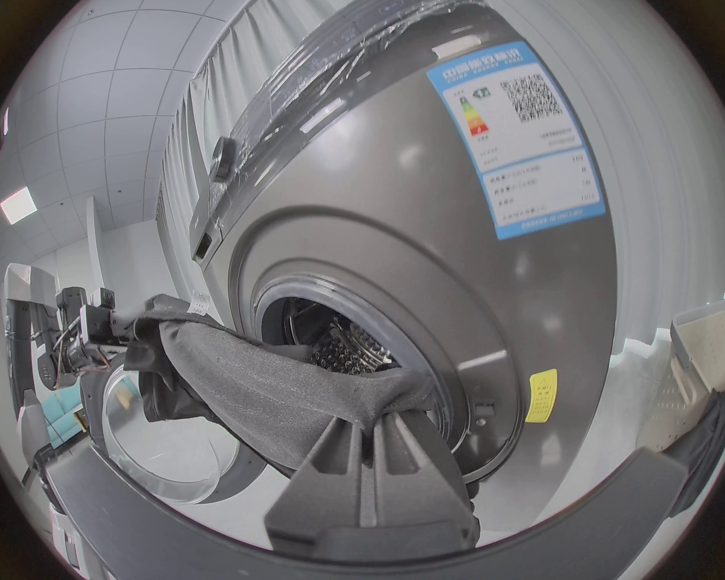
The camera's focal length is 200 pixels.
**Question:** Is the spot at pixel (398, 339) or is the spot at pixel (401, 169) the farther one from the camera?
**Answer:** the spot at pixel (398, 339)

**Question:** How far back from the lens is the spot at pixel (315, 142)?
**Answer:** 13.3 centimeters

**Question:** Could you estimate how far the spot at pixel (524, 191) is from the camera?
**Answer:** 8.1 centimeters

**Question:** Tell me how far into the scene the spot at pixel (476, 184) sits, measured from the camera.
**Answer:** 9.4 centimeters

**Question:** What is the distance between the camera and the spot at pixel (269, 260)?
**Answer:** 23.2 centimeters

